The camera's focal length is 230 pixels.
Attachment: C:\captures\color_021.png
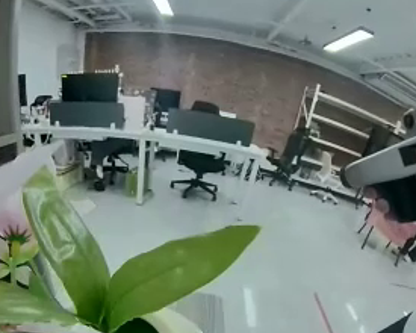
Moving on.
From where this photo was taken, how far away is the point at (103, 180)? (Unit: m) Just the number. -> 2.68
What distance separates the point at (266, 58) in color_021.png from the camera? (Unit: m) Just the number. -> 4.68
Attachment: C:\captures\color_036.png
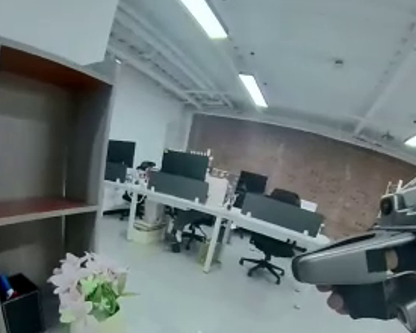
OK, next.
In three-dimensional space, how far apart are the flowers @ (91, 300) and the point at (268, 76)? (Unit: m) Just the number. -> 4.18
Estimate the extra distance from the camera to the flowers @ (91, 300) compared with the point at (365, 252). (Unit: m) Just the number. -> 0.18
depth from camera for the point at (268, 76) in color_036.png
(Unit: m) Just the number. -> 3.94
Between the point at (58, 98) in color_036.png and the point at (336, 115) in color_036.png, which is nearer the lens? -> point at (58, 98) in color_036.png
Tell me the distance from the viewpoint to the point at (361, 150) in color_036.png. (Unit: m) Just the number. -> 4.43
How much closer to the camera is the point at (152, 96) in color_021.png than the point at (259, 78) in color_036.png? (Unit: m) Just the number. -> 1.66
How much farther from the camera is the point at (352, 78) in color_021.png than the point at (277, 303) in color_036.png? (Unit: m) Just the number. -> 2.43
